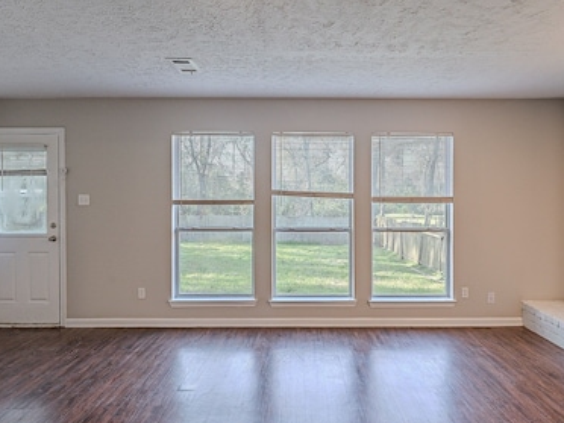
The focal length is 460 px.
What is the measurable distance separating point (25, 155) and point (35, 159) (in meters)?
0.13

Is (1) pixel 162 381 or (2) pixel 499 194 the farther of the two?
(2) pixel 499 194

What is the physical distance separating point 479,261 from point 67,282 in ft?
14.8

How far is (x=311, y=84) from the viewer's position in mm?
4369

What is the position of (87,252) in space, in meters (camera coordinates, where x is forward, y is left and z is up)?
(5.27, 2.09, -0.43)

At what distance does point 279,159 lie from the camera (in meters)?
5.10

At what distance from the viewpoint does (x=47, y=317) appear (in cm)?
536

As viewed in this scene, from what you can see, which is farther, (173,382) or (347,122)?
(347,122)

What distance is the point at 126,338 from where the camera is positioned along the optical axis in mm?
4854

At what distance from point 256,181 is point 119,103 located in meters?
1.73

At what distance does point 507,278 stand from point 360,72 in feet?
9.29

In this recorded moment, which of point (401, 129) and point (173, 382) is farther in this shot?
point (401, 129)

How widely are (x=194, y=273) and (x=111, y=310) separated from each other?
0.97 m

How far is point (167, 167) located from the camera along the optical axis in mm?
5164

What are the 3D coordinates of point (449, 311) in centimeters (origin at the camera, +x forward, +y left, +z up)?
(499, -185, -109)

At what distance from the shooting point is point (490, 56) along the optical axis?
133 inches

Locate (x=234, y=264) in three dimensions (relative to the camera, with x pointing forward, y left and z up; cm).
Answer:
(520, 50, -57)

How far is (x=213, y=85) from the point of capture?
4.49m

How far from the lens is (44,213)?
17.5ft

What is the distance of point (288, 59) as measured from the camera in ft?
11.8

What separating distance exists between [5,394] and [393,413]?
2.78 m
